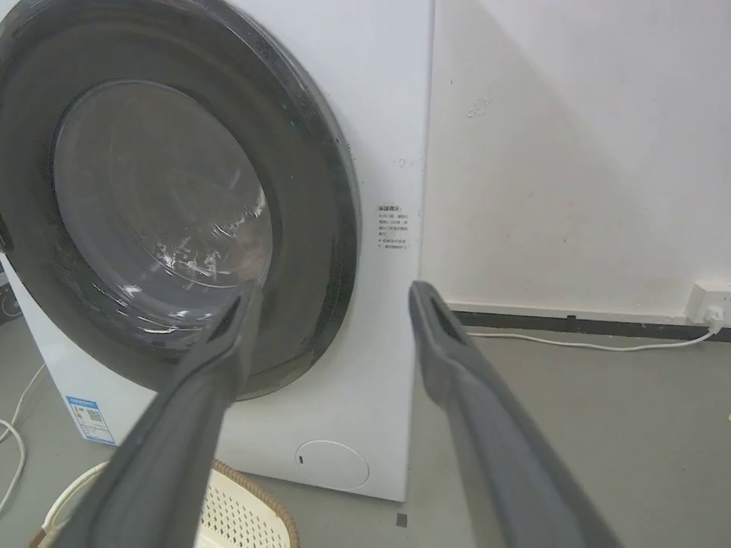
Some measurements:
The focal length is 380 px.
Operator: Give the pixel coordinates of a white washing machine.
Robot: (388, 136)
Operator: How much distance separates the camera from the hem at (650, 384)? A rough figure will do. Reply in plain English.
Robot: No hem in view, so I can't say.
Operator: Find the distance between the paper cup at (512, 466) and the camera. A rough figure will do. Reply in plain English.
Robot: I'd need a view that shows the paper cup, and this one doesn't.
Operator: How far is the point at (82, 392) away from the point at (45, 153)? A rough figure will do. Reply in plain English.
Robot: Taking depth into account, the point at (82, 392) and the point at (45, 153) are 0.41m apart.
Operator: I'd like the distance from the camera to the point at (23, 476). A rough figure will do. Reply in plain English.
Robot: The z-distance from the camera to the point at (23, 476) is 0.62m.
